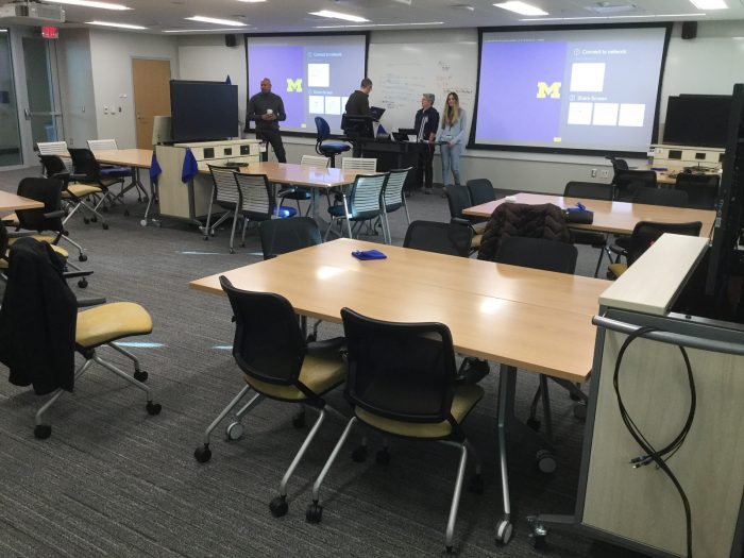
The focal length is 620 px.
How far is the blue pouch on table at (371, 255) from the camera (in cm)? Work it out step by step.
Edge pixels: (351, 254), (386, 255)
True size ~ 18.7 cm
Size in pixels = sqrt((386 - 351)**2 + (255 - 254)**2) = 35 px
Depth = focal length * true size / size in pixels = 620 * 18.7 / 35 = 331.3 cm
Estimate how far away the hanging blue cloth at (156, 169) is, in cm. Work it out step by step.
Edge pixels: (155, 151), (150, 181)
True size ~ 33.8 cm
Size in pixels = sqrt((155 - 150)**2 + (181 - 151)**2) = 30 px
Depth = focal length * true size / size in pixels = 620 * 33.8 / 30 = 698.5 cm
